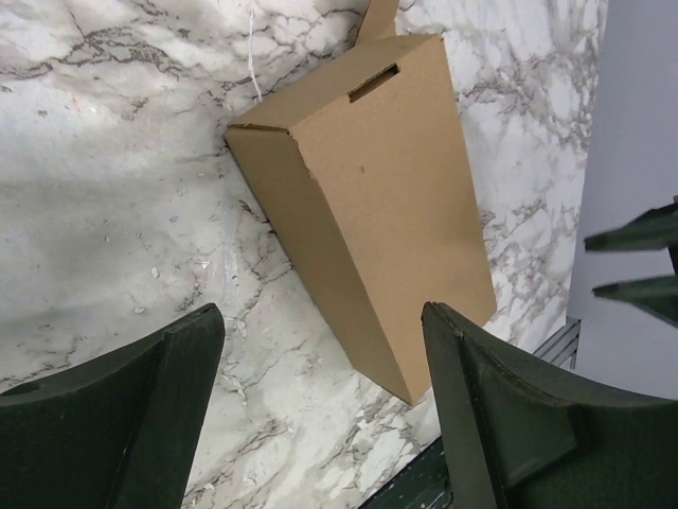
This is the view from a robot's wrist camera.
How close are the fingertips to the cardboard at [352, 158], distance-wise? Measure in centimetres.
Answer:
Around 6.4 centimetres, I'd say.
